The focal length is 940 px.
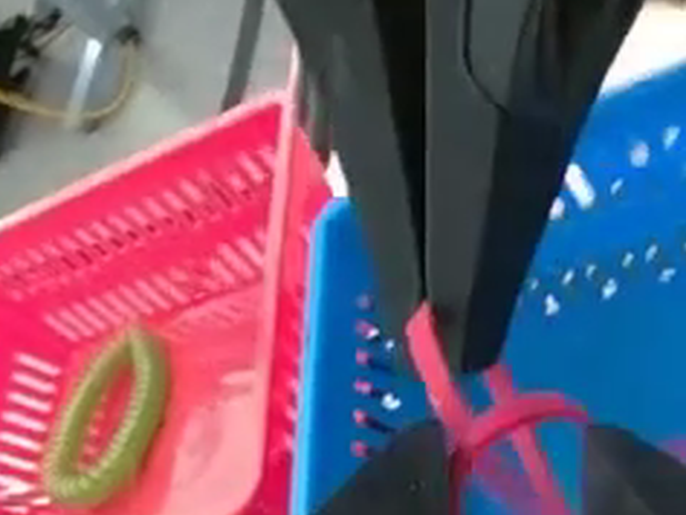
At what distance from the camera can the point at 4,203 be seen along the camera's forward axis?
104.66 inches

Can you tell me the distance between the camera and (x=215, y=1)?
2.581 metres

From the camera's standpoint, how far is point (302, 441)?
0.591 feet

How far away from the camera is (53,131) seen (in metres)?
2.730

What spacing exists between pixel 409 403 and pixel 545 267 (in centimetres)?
4.7

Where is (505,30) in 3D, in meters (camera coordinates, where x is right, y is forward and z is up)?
(0.020, 0.114, 0.028)

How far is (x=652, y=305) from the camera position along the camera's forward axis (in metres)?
0.209

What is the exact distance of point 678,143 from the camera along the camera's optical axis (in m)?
0.185

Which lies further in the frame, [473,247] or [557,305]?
[557,305]

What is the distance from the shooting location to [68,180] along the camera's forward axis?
2.525 metres

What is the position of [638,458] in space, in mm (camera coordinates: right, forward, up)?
(29, 88, -20)

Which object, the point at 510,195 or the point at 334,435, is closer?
the point at 510,195

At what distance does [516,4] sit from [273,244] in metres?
0.110

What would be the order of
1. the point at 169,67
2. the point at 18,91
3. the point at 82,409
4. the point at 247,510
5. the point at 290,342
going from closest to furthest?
the point at 247,510, the point at 290,342, the point at 82,409, the point at 169,67, the point at 18,91

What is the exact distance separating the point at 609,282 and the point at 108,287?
16.4 centimetres

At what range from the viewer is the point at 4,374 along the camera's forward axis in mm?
315

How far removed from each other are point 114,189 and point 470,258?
175mm

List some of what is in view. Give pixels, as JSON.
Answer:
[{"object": "band", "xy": [484, 432]}, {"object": "green ring", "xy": [105, 418]}]
